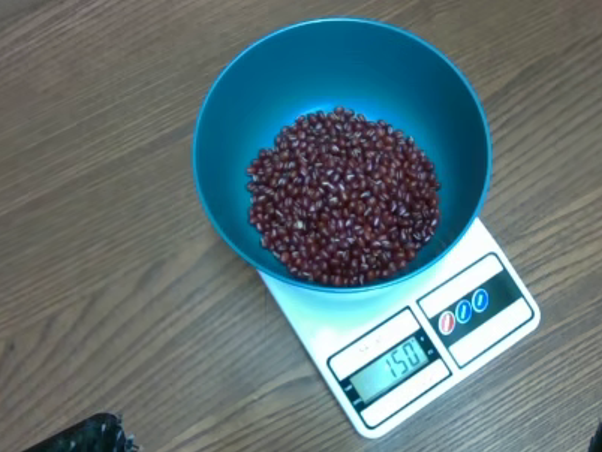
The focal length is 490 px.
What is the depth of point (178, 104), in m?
0.39
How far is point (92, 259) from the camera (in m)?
0.35
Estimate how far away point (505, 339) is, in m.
0.34
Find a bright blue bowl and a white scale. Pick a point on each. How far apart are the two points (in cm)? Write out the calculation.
Bright blue bowl: at (349, 62), depth: about 31.6 cm
White scale: at (399, 339), depth: about 32.9 cm
Difference across the image: about 18.5 cm
Depth difference = 32.9 - 31.6 = 1.3 cm
Straight-line distance = sqrt(difference across the image^2 + depth difference^2) = sqrt(18.5^2 + 1.3^2) = 18.5 cm
